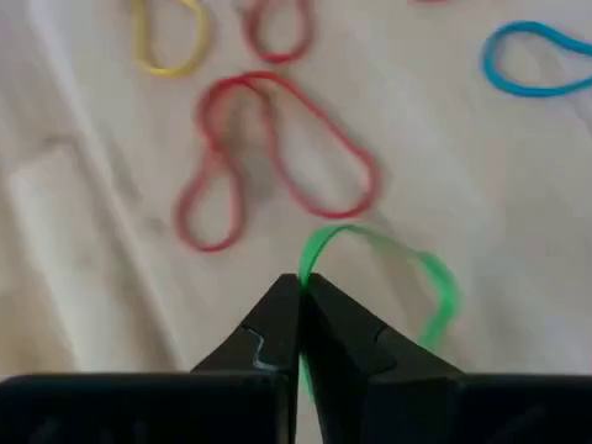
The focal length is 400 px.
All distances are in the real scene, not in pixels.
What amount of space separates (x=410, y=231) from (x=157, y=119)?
11.3 centimetres

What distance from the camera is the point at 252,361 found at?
6.1 centimetres

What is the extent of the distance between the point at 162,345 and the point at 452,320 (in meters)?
0.11

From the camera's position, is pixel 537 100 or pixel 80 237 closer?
pixel 537 100

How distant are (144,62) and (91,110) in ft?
0.10

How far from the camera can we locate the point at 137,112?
0.17m

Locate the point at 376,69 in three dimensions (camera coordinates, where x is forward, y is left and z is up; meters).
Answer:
(0.155, -0.031, 0.058)

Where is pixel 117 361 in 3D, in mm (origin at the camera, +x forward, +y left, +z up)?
(153, 71, -55)

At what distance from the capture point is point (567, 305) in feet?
0.43

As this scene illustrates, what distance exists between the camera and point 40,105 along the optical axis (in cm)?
17.9

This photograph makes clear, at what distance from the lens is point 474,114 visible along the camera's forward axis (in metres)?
0.15

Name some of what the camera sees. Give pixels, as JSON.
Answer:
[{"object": "green rubber band", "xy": [424, 268]}]

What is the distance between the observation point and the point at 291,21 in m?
0.16

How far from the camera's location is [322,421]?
0.279 feet

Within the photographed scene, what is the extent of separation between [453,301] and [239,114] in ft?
0.35

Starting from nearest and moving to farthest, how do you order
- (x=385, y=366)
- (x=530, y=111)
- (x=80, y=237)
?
(x=385, y=366) → (x=530, y=111) → (x=80, y=237)

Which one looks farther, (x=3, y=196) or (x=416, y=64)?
(x=3, y=196)

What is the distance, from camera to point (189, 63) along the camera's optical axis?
6.64 inches
